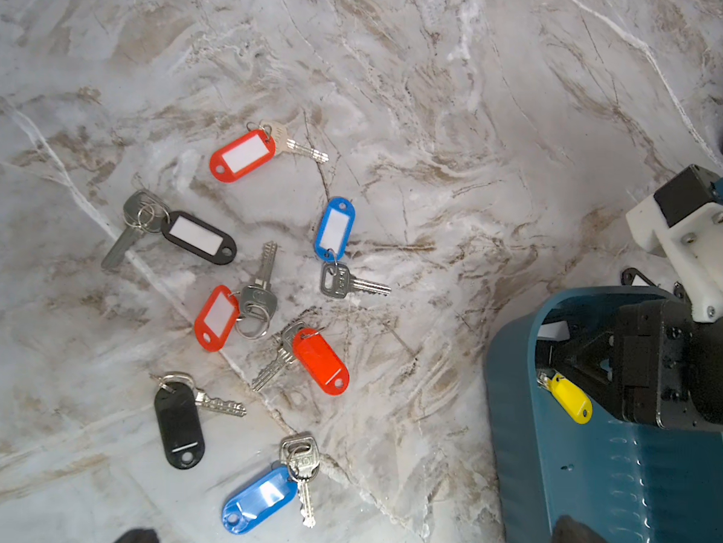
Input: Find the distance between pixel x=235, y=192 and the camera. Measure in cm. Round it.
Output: 28 centimeters
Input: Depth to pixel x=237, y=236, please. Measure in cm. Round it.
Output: 28 centimeters
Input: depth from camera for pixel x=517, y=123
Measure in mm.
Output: 385 millimeters
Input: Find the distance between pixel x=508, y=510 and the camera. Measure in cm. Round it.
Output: 27 centimeters
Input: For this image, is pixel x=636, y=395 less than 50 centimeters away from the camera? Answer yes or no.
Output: yes
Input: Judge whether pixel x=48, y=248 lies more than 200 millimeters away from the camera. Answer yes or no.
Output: yes
